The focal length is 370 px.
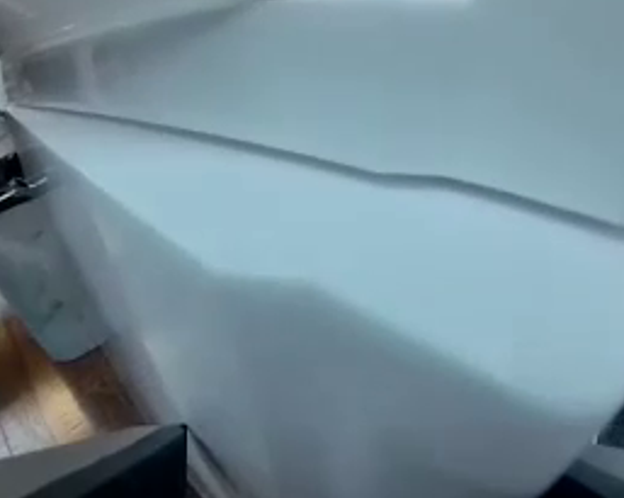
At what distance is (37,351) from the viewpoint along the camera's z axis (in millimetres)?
519

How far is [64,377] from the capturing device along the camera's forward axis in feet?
1.558

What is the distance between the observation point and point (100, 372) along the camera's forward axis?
1.569ft

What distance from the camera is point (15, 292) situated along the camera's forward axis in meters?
0.431
